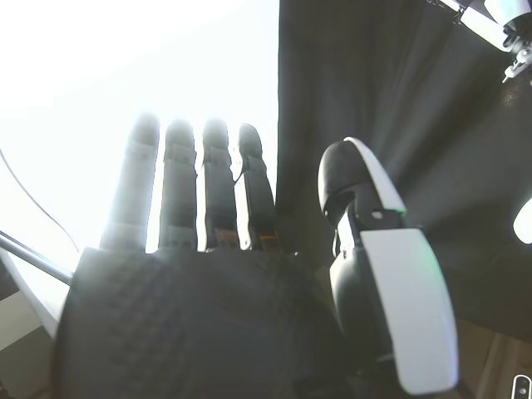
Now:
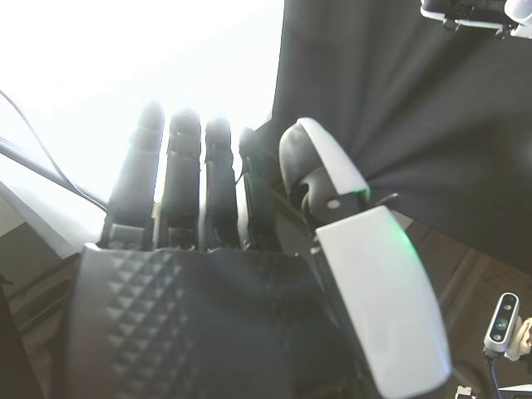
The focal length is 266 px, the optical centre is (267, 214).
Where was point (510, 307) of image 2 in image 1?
[525, 390]
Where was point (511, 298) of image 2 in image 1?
[524, 381]
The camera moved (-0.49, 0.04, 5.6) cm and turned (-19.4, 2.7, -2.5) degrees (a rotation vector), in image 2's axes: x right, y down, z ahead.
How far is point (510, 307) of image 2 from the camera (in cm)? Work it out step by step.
Same point in image 1: (525, 390)
Lens distortion: too large to triangulate
Estimated depth ≈ 29.1 cm
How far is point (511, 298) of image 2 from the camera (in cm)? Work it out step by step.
Same point in image 1: (524, 381)
Lens distortion: too large to triangulate
Estimated depth ≈ 29.6 cm
